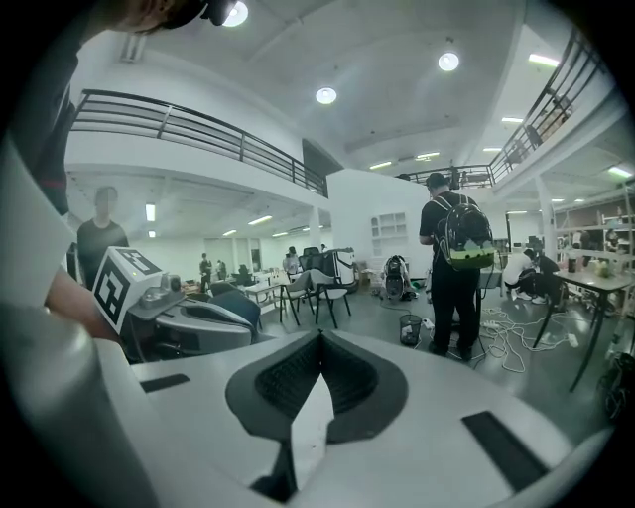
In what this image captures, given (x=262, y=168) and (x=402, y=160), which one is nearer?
(x=262, y=168)

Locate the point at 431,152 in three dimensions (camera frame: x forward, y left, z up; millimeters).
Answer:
(6725, -6779, 6155)

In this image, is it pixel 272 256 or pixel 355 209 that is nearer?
pixel 355 209

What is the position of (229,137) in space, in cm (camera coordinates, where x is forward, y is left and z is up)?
(271.1, 212.3, 278.2)

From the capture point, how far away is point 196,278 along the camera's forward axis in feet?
19.672

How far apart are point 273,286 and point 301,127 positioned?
585.7 centimetres

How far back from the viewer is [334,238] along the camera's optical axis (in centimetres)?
545.4

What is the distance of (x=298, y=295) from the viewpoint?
108.68 inches

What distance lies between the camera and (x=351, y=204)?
505.4cm

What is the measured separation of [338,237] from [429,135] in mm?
7515

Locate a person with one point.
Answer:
(100, 239)

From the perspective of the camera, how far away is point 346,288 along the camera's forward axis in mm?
4147

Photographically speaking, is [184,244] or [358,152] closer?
[184,244]

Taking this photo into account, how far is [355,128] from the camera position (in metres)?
5.633

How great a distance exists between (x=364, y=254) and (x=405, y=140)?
6989mm

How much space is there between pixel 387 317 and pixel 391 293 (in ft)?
2.644

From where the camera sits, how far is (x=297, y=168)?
4.498 meters

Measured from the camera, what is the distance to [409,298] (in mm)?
3144
